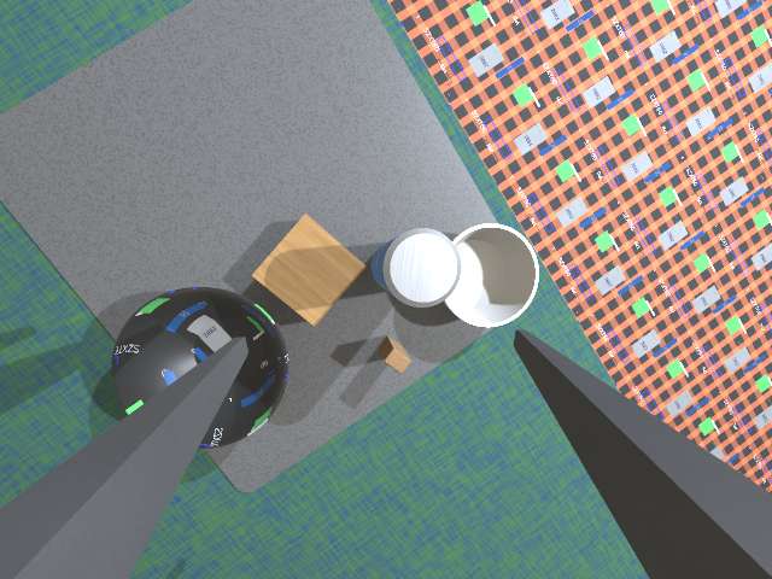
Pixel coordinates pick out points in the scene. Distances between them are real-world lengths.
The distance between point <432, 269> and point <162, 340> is 26.3 centimeters.
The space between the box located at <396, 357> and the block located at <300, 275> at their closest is 6.8 centimeters.
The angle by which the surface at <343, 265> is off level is 0 deg.
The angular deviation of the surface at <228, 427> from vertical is 23 deg.
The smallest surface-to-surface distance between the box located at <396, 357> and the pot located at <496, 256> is 6.1 centimeters.
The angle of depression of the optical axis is 82 deg.
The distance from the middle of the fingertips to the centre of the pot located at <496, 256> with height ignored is 12.4 centimeters.
